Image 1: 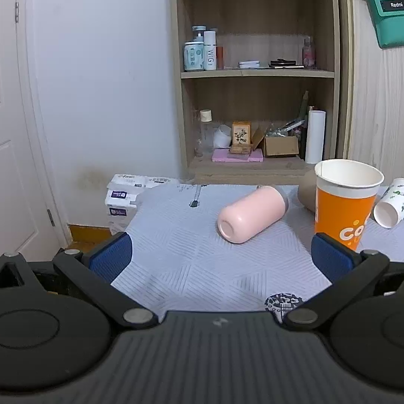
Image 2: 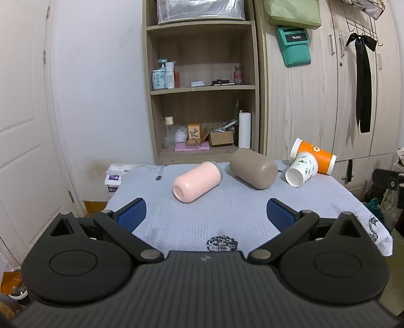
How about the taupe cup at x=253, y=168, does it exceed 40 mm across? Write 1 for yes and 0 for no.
1
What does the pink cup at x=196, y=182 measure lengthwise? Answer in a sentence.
Lengthwise, the pink cup at x=196, y=182 comes in at around 122 mm.
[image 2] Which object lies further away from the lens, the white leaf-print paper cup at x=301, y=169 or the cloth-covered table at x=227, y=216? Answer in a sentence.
Of the white leaf-print paper cup at x=301, y=169 and the cloth-covered table at x=227, y=216, the more remote from the camera is the white leaf-print paper cup.
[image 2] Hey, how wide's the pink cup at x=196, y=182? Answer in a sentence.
The pink cup at x=196, y=182 has a width of 62 mm.
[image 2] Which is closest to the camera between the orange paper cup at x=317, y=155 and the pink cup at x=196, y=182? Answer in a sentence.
Between the orange paper cup at x=317, y=155 and the pink cup at x=196, y=182, the one that comes first in depth is the pink cup.
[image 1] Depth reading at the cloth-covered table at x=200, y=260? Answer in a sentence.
Looking through the camera, the cloth-covered table at x=200, y=260 is about 383 mm away.
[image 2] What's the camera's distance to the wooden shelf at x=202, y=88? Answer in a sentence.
From the lens, the wooden shelf at x=202, y=88 is about 778 mm away.
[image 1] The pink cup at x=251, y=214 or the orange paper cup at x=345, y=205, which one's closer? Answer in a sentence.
Of the orange paper cup at x=345, y=205 and the pink cup at x=251, y=214, nearest the camera position is the orange paper cup.
